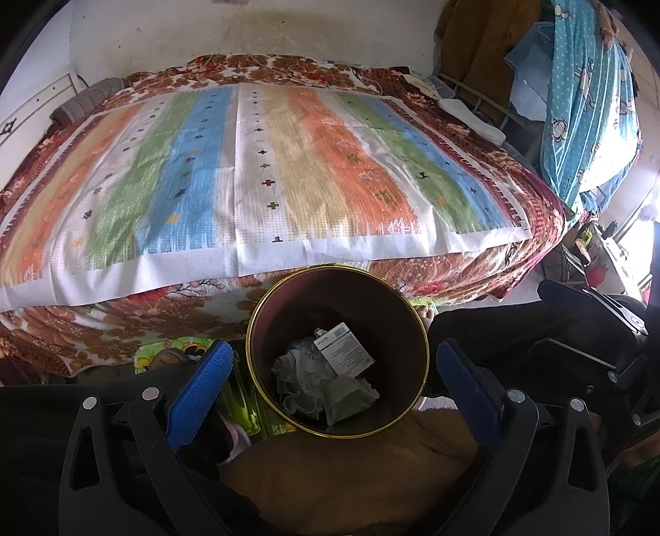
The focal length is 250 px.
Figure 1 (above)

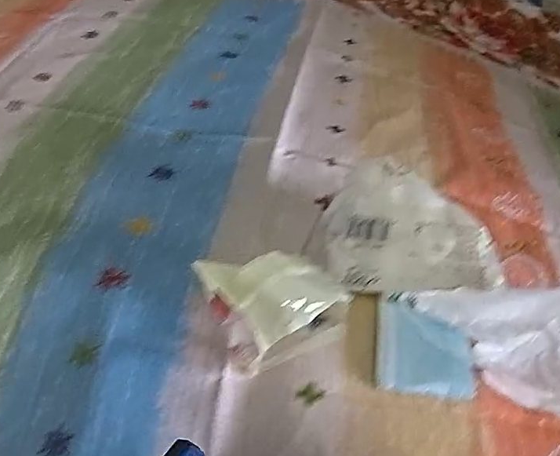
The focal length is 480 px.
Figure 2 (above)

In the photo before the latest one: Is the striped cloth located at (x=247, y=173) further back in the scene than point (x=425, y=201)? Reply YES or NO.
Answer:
NO
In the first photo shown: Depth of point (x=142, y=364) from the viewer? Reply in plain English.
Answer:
I'd say 431 mm.
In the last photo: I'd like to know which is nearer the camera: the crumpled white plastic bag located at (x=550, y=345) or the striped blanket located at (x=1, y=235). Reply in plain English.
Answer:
The nearer one is the crumpled white plastic bag.
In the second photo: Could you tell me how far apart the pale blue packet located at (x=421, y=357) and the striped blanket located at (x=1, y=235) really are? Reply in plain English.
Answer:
I'd say 320 mm.
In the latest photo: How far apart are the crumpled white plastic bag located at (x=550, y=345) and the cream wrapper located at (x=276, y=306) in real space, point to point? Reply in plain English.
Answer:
Around 162 mm, point to point.
